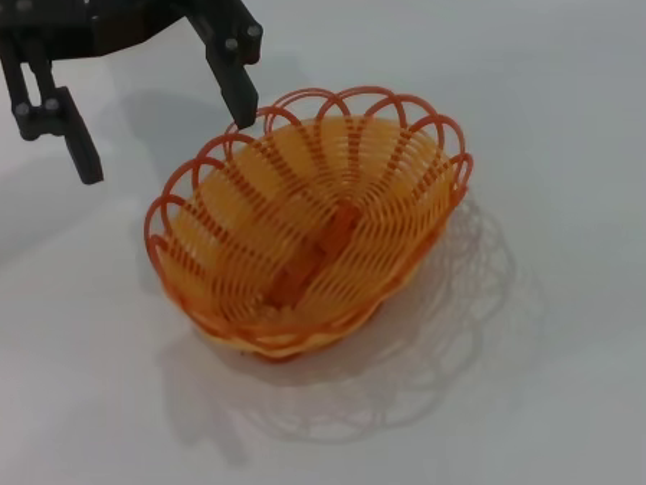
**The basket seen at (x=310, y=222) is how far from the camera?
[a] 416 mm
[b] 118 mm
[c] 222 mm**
a

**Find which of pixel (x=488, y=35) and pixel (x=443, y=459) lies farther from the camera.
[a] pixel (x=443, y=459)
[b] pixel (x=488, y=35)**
b

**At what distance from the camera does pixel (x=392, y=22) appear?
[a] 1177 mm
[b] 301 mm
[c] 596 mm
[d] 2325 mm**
c

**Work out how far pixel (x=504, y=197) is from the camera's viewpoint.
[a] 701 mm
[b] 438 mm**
b

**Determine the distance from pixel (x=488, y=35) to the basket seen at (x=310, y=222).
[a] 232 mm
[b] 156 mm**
a

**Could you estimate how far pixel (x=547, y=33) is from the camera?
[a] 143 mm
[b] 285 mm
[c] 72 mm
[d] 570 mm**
d

